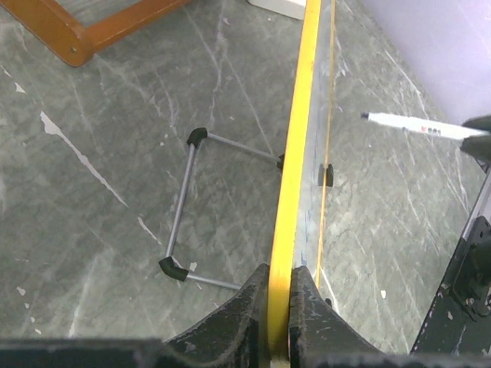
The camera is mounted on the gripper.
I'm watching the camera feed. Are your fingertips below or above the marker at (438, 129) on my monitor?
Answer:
Below.
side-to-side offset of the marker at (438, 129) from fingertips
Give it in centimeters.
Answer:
10.3 cm right.
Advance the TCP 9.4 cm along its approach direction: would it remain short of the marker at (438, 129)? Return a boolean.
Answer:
True
